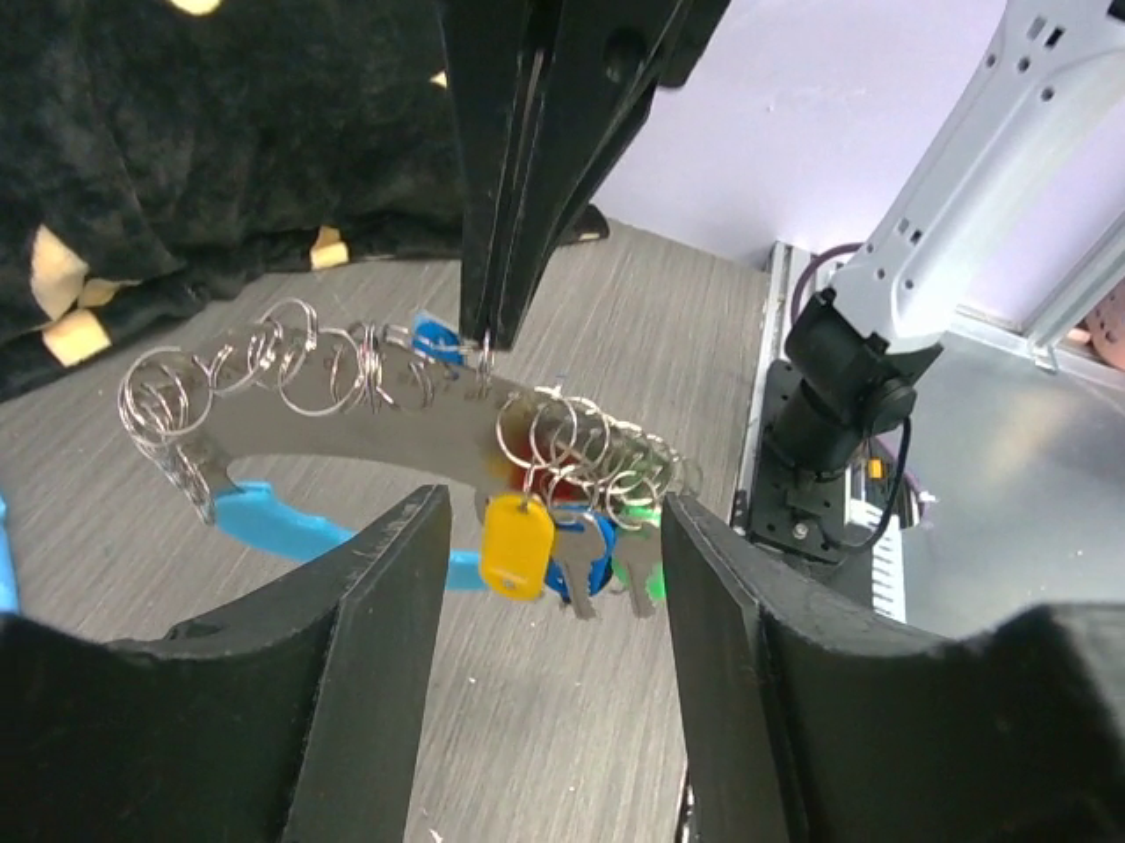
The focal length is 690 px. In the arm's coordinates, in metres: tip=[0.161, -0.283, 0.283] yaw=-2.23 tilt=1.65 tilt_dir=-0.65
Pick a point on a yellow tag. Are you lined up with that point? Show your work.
Yellow tag: at (517, 543)
Spot straight below the gripper: (467, 825)
Offset right in the image ≈ -0.001 m
Offset up in the image ≈ 0.029 m
Image right, in the arm's axes = (cos(yaw), sin(yaw)) = (cos(-2.23), sin(-2.23)) = (-0.612, -0.790)
Image up, in the arm's axes = (-sin(yaw), cos(yaw)) = (0.790, -0.612)
Move = offset right × image right + offset up × image up = -0.001 × (-0.612, -0.790) + 0.029 × (0.790, -0.612) = (0.024, -0.017) m
Target = tip + move = (0.161, -0.283) + (0.024, -0.017) = (0.185, -0.300) m
Distance to move = √(0.024² + (-0.017)²) = 0.029 m
Lined up (within 0.02 m)? 0.029 ≥ 0.02, so no
